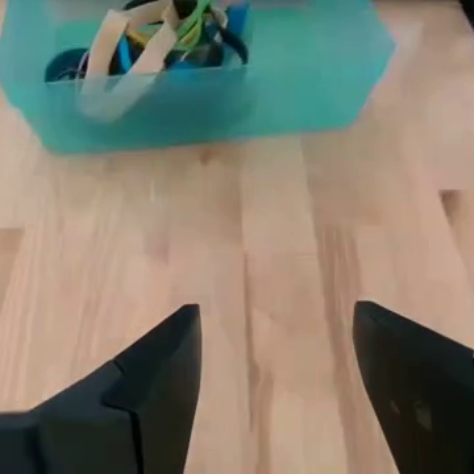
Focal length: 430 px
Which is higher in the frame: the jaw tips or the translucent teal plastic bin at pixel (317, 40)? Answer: The translucent teal plastic bin at pixel (317, 40)
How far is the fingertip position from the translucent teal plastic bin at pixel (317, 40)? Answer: About 349 millimetres
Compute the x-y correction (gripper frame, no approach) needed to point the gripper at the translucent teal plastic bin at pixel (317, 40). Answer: Right by 64 millimetres and up by 96 millimetres
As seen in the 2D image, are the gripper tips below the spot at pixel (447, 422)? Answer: No
